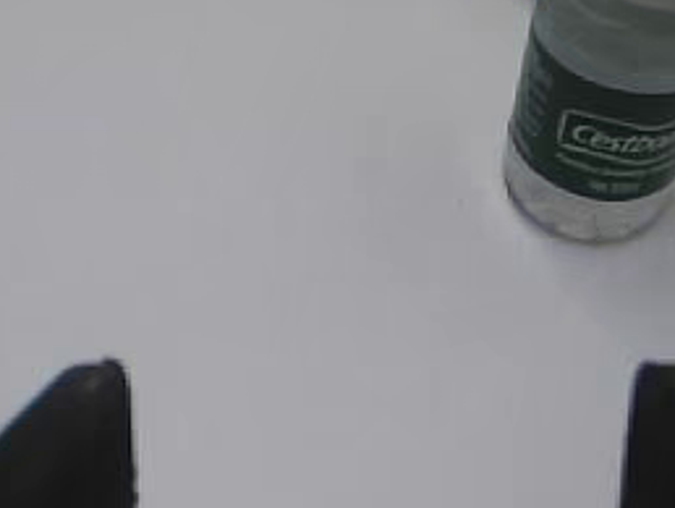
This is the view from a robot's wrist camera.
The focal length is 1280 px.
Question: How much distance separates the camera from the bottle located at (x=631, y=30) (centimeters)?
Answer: 36.6 cm

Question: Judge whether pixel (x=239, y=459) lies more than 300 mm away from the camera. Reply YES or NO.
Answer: YES

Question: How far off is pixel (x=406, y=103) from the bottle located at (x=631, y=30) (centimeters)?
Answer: 12.6 cm

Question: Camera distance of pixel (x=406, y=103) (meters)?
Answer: 0.477 m

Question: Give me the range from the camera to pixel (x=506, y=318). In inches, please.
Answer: 16.6 in

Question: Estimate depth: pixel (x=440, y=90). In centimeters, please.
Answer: 48.1 cm

